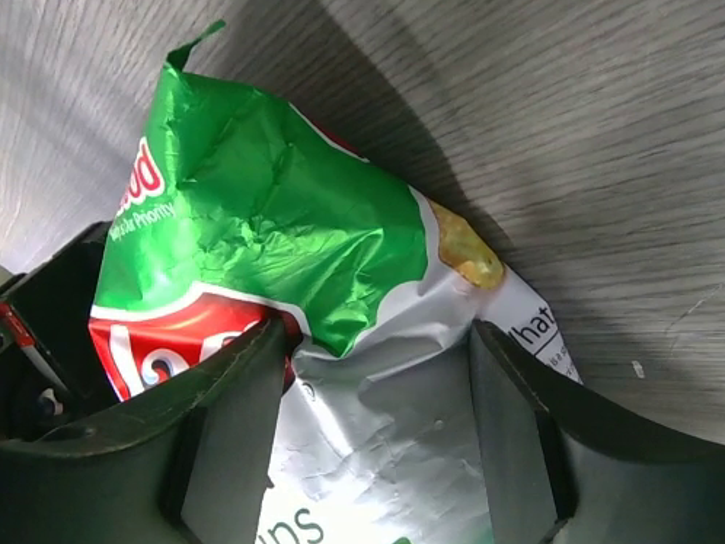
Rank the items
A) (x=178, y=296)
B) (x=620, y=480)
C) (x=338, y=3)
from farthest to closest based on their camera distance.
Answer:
1. (x=178, y=296)
2. (x=338, y=3)
3. (x=620, y=480)

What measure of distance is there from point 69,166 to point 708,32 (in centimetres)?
27.3

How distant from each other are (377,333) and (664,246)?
0.067m

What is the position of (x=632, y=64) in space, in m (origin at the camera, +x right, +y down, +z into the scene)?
(0.046, -0.035, 0.094)

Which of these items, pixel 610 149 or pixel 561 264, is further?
pixel 561 264

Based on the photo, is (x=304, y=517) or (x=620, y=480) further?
(x=304, y=517)

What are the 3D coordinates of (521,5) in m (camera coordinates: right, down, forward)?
(0.027, -0.046, 0.096)

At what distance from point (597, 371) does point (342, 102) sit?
11.4cm

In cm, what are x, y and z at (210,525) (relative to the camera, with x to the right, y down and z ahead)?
(-2.3, 3.9, 8.9)

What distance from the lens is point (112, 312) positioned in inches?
5.86

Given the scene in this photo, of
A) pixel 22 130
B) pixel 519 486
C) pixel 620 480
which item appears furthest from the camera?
pixel 22 130

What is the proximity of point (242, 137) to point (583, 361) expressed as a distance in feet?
0.402

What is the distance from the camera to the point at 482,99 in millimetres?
116

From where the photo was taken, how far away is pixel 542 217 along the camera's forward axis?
0.442 ft

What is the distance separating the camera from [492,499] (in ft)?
0.381

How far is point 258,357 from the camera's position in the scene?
118 millimetres

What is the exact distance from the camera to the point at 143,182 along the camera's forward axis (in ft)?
0.430

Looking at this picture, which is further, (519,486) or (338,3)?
(338,3)

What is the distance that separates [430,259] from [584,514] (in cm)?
7.5

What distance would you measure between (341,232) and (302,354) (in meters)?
0.032

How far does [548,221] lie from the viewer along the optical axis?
0.443 ft

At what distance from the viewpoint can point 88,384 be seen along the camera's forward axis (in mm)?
223

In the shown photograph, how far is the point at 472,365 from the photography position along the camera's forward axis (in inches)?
5.49
